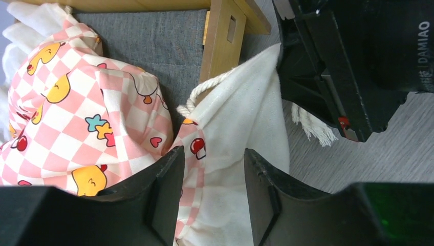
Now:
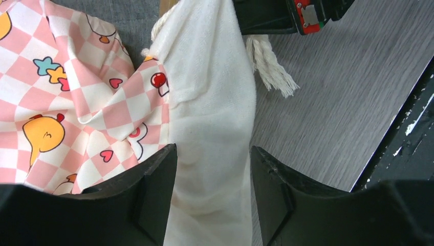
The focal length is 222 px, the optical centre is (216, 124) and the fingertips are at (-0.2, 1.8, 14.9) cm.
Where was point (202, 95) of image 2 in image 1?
[237, 163]
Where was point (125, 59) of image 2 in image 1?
[165, 115]
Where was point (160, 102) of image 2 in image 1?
[197, 164]
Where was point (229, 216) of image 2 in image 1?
out of view
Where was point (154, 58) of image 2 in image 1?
[194, 122]
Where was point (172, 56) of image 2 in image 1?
[213, 122]
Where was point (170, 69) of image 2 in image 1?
[209, 135]
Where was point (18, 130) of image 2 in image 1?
[68, 174]
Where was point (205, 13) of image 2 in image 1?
[252, 94]
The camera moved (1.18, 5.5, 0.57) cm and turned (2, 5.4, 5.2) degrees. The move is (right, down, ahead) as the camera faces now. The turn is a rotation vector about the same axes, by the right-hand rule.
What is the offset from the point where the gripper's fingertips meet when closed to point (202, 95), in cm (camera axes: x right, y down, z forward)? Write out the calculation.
In image 1: (237, 163)
Lens distortion: small
Corrected for the turn = (237, 163) rotated by (-2, -5.4, -5.2) degrees = (220, 170)
Disparity in y = 170 - 95 = 75 px
Pixels from centre = 170 - 124 = 46 px
Depth = (focal length × move down - pixels from centre × move ahead) / disparity = (222 × 5.5 - 46 × 0.57) / 75 = (1221 - 26.22) / 75 = 1194.78 / 75 = 15.9 cm
Right of the camera = (x - centre x) × depth / focal length = (202 - 216) × 15.9 / 222 = -1.0 cm
Down from the camera = (y - centre y) × depth / focal length = (95 - 124) × 15.9 / 222 = -2.1 cm
Offset = (right, down, depth) - fingertips = (-1.0, -2.1, 15.9) - (-0.2, 1.8, 14.9) = (-0.8, -3.9, 1.0) cm
Would closing now pinch that exact spot? no
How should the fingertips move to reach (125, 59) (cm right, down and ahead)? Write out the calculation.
In image 1: (165, 115)
Lens distortion: small
Corrected for the turn = (165, 115) rotated by (-2, -5.4, -5.2) degrees = (142, 128)
Disparity in y = 128 - 59 = 69 px
Pixels from centre = 128 - 124 = 4 px
Depth = (focal length × move down - pixels from centre × move ahead) / disparity = (222 × 5.5 - 4 × 0.57) / 69 = (1221 - 2.28) / 69 = 1218.72 / 69 = 17.7 cm
Right of the camera = (x - centre x) × depth / focal length = (125 - 216) × 17.7 / 222 = -7.3 cm
Down from the camera = (y - centre y) × depth / focal length = (59 - 124) × 17.7 / 222 = -5.2 cm
Offset = (right, down, depth) - fingertips = (-7.3, -5.2, 17.7) - (-0.2, 1.8, 14.9) = (-7.1, -7.0, 2.8) cm
Would closing now pinch that exact spot? no
